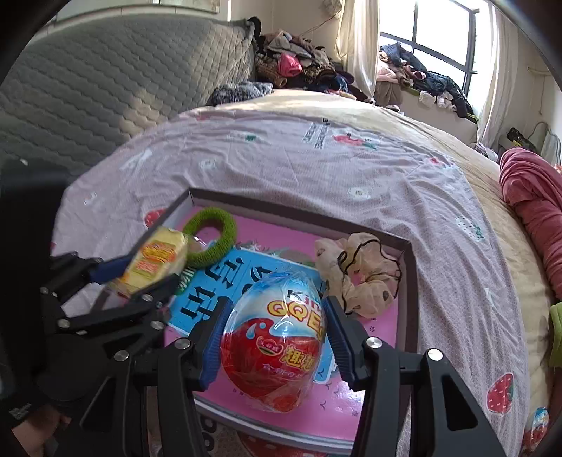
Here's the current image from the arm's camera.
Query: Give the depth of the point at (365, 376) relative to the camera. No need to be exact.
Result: about 6 cm
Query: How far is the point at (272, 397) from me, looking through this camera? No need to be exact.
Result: about 8 cm
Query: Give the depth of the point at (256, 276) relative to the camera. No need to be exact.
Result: about 22 cm
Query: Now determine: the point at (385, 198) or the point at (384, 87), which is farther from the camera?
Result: the point at (384, 87)
